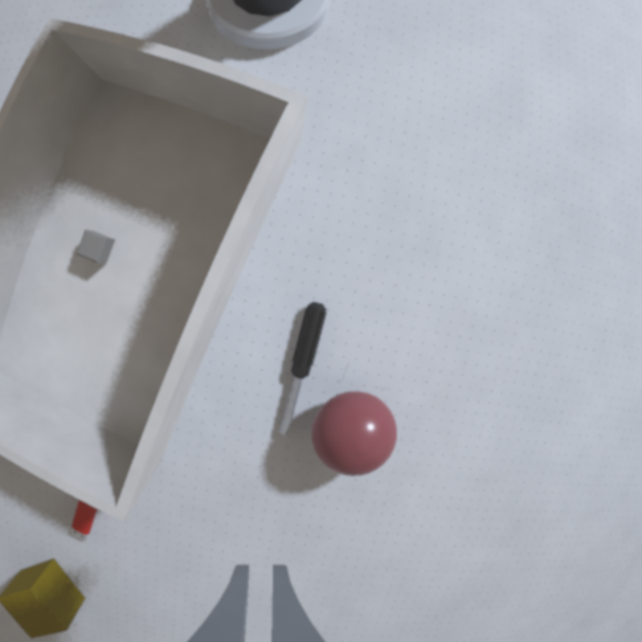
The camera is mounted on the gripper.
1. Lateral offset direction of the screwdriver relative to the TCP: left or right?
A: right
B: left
A: right
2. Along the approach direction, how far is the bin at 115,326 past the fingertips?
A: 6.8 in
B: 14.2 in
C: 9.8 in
A: 6.8 in
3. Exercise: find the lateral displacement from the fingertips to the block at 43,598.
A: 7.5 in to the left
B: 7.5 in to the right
A: 7.5 in to the left
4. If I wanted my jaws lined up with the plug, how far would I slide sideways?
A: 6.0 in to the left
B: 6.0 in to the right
A: 6.0 in to the left
